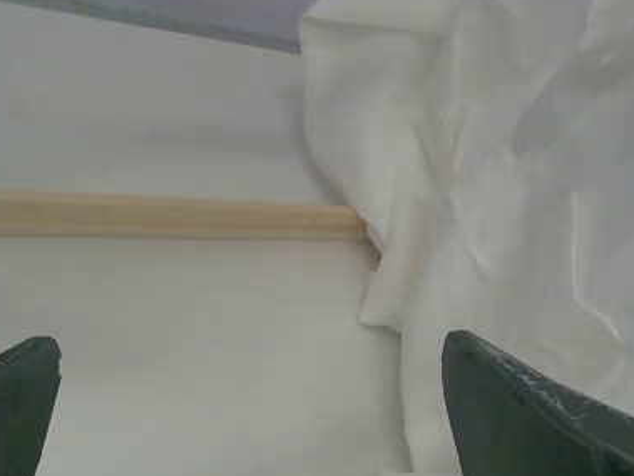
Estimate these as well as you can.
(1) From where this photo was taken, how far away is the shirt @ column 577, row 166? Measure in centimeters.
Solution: around 39.7 centimeters
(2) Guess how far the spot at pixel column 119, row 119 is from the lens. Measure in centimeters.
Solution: around 56.7 centimeters
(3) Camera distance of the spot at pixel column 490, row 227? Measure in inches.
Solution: around 18.0 inches
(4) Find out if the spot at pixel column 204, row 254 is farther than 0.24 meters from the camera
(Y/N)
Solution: Y
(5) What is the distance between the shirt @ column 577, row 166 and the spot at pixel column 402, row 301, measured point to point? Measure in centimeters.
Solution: around 22.2 centimeters
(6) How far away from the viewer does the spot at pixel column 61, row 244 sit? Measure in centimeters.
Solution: around 47.8 centimeters
